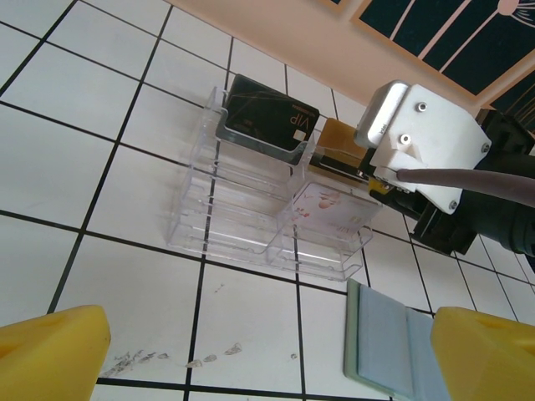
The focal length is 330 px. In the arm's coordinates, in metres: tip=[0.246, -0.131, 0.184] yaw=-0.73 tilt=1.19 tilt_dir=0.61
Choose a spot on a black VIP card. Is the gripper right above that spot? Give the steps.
Black VIP card: pixel (264, 114)
Going straight down, the gripper lands at: (133, 399)
Gap right in the image: about 0.037 m
Gap up in the image: about 0.202 m
Image right, in the arm's axes = (cos(yaw), sin(yaw)) = (cos(-0.73), sin(-0.73)) = (0.745, -0.667)
Image up, in the arm's axes = (-sin(yaw), cos(yaw)) = (0.667, 0.745)
Move = gap right * image right + gap up * image up = 0.037 * (0.745, -0.667) + 0.202 * (0.667, 0.745) = (0.162, 0.126) m
Goal = tip + move = (0.246, -0.131) + (0.162, 0.126) = (0.408, -0.005) m
Distance to move = sqrt(0.162^2 + 0.126^2) = 0.205 m
Lined up (within 0.02 m)? 0.205 >= 0.02, so no
